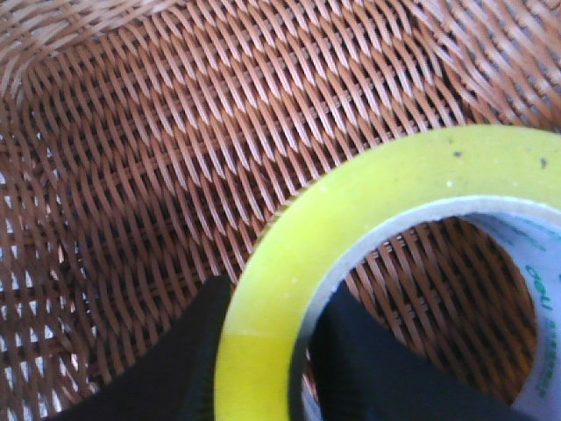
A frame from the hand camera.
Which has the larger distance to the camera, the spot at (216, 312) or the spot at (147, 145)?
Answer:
the spot at (147, 145)
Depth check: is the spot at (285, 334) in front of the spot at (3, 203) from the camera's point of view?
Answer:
yes
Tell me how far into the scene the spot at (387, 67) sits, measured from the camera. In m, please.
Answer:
0.191 m
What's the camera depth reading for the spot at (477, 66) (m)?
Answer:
0.170 m
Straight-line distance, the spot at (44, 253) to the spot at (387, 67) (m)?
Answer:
0.164 m
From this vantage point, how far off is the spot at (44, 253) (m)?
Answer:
0.173 m
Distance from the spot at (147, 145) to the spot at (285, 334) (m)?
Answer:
0.133 m
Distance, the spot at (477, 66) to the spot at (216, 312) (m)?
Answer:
0.142 m
